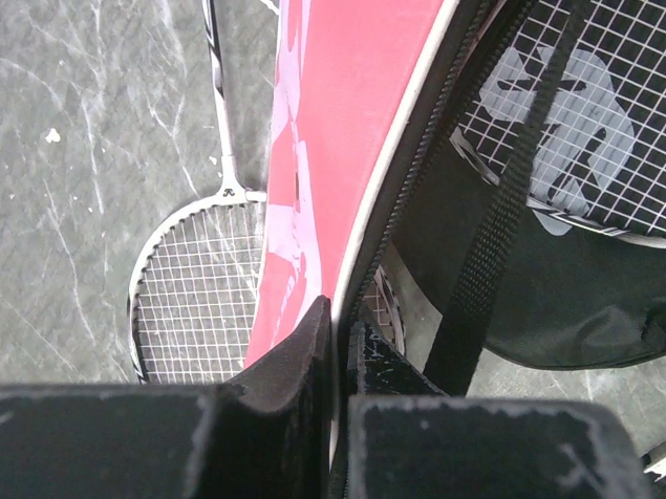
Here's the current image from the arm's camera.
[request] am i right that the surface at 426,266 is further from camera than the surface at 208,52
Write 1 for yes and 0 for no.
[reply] 0
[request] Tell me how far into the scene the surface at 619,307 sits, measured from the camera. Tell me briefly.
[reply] The depth of the surface at 619,307 is 9.1 inches.
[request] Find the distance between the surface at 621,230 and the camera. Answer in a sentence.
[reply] From the viewpoint of this photo, the surface at 621,230 is 9.1 inches away.
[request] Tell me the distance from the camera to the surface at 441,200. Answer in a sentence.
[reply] The camera sees the surface at 441,200 at a depth of 10.1 inches.
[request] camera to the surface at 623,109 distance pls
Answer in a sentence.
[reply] The distance from the camera to the surface at 623,109 is 9.1 inches.
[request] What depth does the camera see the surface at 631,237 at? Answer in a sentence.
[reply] In this image, the depth of the surface at 631,237 is roughly 8.9 inches.
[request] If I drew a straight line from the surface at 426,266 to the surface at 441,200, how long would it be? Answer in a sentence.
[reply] The surface at 426,266 and the surface at 441,200 sit about 1.5 inches from each other.
